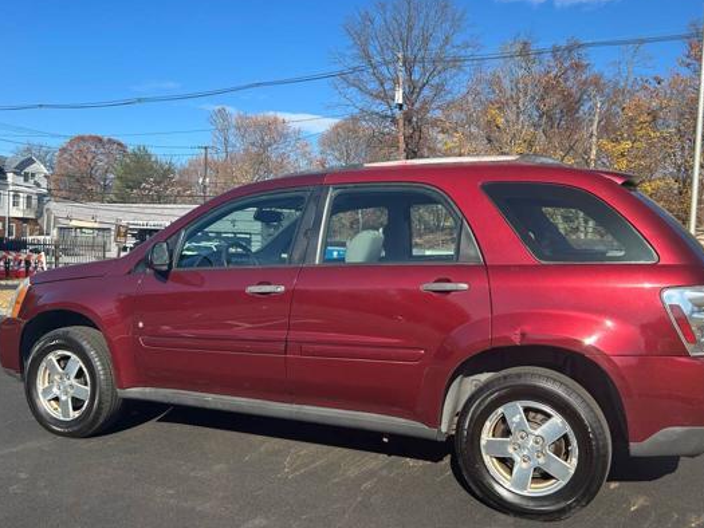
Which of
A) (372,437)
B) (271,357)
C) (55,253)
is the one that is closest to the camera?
(271,357)

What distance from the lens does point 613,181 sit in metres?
3.23

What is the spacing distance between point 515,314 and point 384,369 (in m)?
0.78

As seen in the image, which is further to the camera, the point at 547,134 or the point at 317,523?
the point at 547,134

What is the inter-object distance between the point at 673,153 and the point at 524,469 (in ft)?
91.1

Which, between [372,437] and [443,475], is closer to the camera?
[443,475]

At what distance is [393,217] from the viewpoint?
144 inches

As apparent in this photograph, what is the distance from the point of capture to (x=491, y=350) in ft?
10.5

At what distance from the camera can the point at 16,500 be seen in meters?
3.46

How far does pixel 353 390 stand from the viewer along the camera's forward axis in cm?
344

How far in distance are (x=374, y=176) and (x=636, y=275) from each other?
161 cm

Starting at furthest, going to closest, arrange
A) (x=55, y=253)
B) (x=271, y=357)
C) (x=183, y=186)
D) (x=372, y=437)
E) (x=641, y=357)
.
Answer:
(x=183, y=186)
(x=55, y=253)
(x=372, y=437)
(x=271, y=357)
(x=641, y=357)

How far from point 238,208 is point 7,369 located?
7.35 feet

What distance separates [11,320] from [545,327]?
384 cm

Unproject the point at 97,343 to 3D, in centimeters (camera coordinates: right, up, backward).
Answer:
(-175, -55, -426)

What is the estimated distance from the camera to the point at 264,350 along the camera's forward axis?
3.66 m

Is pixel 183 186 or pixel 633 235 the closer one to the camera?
pixel 633 235

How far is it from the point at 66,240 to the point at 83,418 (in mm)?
34660

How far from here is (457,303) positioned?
10.4 ft

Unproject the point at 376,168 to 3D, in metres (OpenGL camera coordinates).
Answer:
(0.15, 0.60, -3.76)

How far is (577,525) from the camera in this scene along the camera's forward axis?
309cm

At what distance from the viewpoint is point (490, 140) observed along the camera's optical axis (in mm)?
26867

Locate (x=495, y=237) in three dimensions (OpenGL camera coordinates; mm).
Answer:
(781, 142, -3252)
